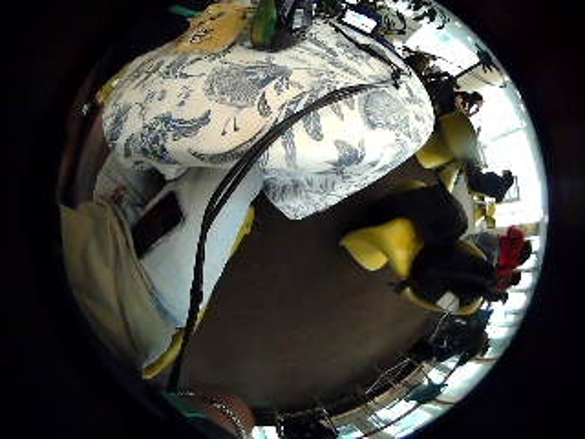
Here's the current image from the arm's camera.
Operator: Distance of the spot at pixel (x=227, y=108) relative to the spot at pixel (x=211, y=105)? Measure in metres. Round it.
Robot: 0.02 m.
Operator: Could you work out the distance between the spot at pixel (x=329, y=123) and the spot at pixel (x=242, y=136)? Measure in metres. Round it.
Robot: 0.07 m.
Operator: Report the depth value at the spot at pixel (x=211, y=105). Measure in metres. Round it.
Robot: 0.09 m.
